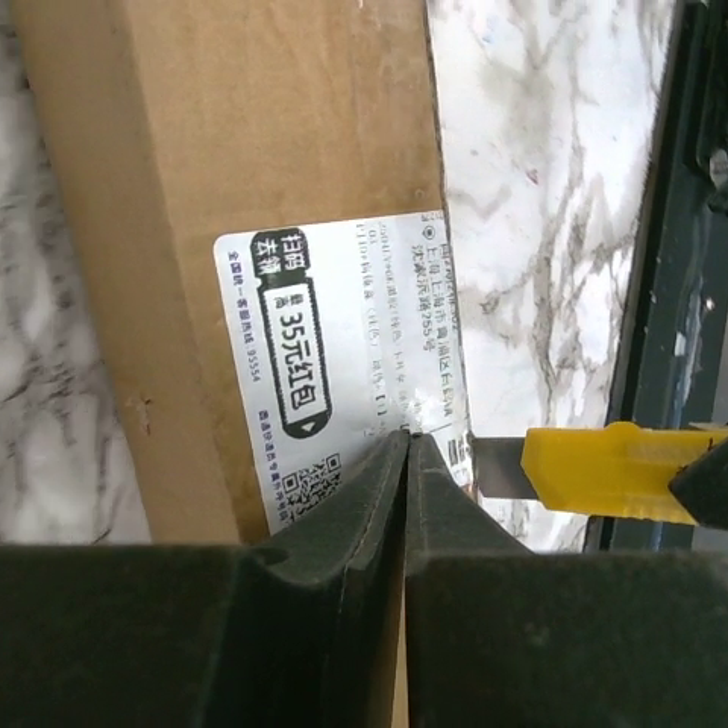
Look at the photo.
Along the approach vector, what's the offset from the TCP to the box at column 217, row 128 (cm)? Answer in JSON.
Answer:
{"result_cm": 2}
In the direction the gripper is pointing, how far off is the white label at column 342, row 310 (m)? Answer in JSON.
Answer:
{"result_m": 0.01}
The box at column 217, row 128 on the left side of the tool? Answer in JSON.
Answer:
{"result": true}
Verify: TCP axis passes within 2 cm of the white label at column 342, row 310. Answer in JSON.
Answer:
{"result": false}
